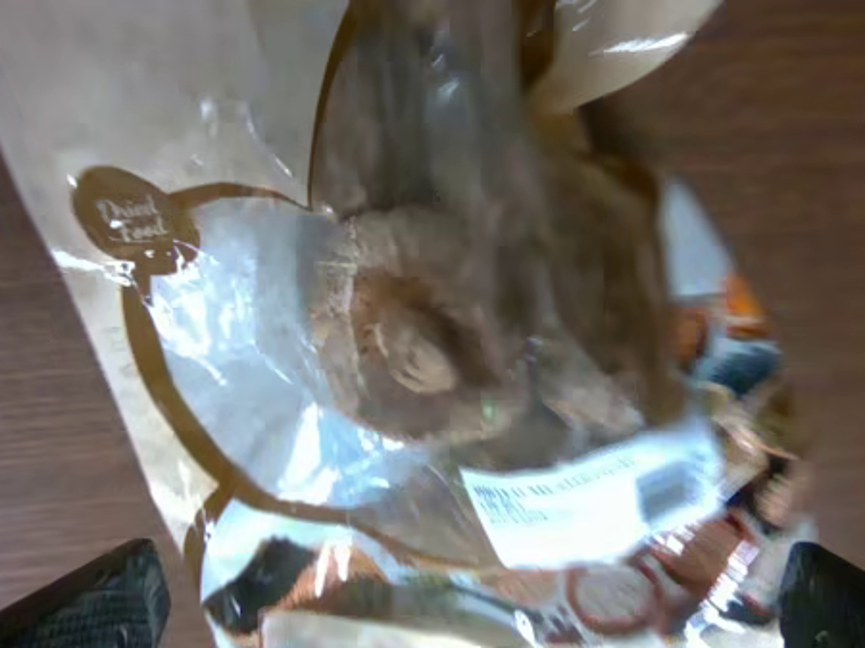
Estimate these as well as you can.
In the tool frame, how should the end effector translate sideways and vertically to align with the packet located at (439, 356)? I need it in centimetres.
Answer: The gripper should go 0.6 centimetres left and 2.4 centimetres up.
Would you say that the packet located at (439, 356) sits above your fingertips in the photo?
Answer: Yes.
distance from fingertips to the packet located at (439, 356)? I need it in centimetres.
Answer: Around 3.6 centimetres, I'd say.
